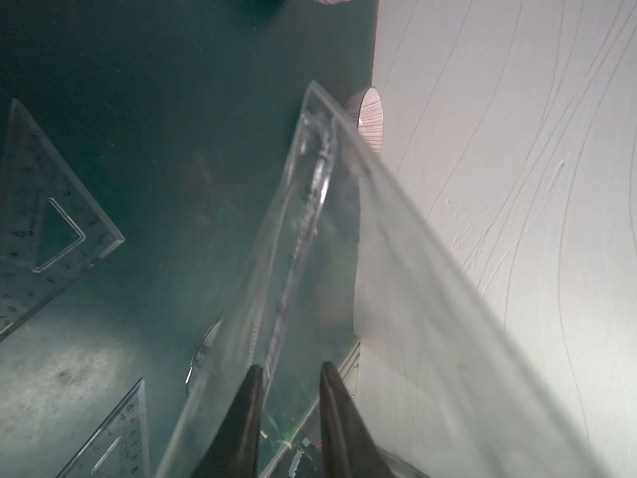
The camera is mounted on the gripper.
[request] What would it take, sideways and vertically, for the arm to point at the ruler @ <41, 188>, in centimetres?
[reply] You'd go 12.8 cm to the left and 4.4 cm up.
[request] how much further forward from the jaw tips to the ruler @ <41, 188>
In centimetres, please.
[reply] 7.0 cm forward.
